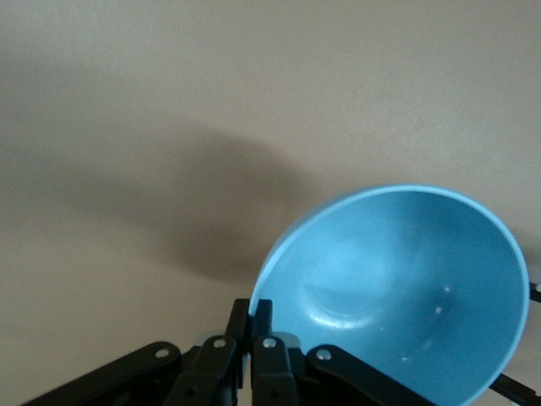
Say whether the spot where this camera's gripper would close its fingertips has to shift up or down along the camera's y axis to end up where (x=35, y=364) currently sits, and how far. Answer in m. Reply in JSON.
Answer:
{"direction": "down", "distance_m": 0.100}

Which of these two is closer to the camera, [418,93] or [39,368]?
[418,93]

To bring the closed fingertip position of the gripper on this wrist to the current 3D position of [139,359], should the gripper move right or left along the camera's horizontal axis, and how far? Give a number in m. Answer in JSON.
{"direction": "left", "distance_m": 0.033}

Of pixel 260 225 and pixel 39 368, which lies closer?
pixel 260 225

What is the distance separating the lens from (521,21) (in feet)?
0.91

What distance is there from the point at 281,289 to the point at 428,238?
0.277 ft

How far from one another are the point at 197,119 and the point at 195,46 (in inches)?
2.25

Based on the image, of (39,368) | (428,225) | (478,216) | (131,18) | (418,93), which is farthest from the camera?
(39,368)

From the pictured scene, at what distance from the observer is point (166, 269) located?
317mm

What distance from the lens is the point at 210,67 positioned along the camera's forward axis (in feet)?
0.88

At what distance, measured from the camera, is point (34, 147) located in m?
0.28

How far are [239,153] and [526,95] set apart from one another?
10.44 inches

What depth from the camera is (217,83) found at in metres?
0.27

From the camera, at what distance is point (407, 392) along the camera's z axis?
3.61 inches

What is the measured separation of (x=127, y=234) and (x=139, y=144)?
8.6 cm

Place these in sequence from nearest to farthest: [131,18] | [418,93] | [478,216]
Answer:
1. [478,216]
2. [131,18]
3. [418,93]

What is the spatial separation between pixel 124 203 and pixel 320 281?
19.7 centimetres

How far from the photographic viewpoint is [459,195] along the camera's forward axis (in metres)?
0.14

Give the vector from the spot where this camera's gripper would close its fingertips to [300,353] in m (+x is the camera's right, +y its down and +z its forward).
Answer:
(0.020, -0.008, -0.044)

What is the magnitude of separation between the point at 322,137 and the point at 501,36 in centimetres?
17.4

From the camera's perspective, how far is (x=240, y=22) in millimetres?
260

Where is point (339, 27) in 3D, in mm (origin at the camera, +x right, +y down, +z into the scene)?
(54, -147, 267)

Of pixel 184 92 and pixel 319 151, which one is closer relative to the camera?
pixel 184 92

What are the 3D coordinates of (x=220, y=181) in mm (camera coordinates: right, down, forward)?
(-48, -23, 297)

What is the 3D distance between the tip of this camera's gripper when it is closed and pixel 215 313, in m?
0.18

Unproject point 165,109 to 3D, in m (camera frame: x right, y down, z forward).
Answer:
(-0.091, -0.082, 0.275)

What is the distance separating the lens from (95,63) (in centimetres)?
26.1
